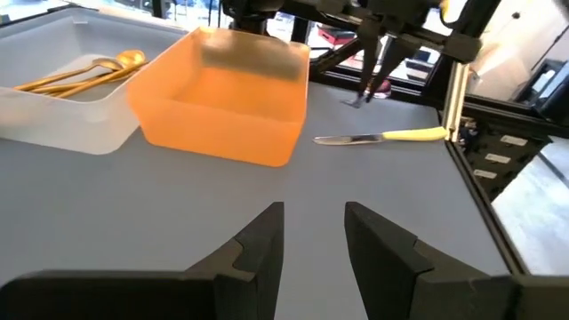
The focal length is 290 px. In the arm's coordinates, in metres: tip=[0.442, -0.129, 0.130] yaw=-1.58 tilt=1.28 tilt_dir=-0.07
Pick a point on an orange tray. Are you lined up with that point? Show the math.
Orange tray: at (222, 98)
Where the gripper would land, going straight down: below the image
Gap right in the image ≈ -0.085 m
Gap up in the image ≈ 0.327 m
Image right, in the arm's axes = (cos(yaw), sin(yaw)) = (cos(-1.58), sin(-1.58)) = (-0.009, -1.000)
Image up, in the arm's axes = (-sin(yaw), cos(yaw)) = (1.000, -0.009)
Move = gap right · image right + gap up · image up = -0.085 · (-0.009, -1.000) + 0.327 · (1.000, -0.009) = (0.328, 0.082) m
Target = tip + move = (0.442, -0.129) + (0.328, 0.082) = (0.770, -0.047) m
Length of the move = √(0.328² + 0.082²) = 0.338 m
Lined up (within 0.02 m)? 0.338 ≥ 0.02, so no
